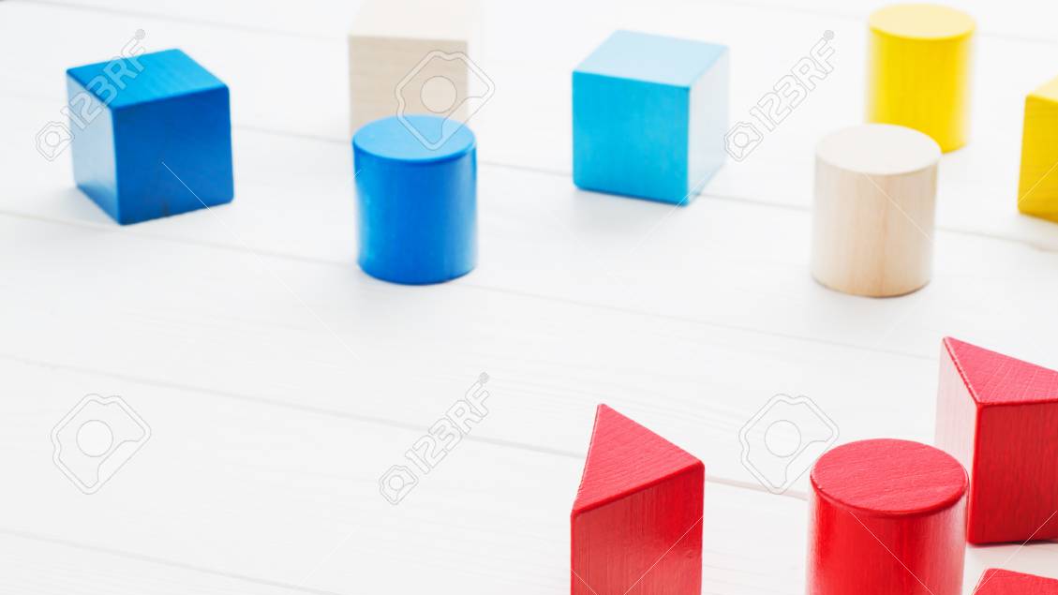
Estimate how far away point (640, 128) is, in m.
0.815
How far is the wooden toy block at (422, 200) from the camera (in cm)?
77.4
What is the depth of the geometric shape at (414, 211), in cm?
77.4
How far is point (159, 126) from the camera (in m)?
0.800
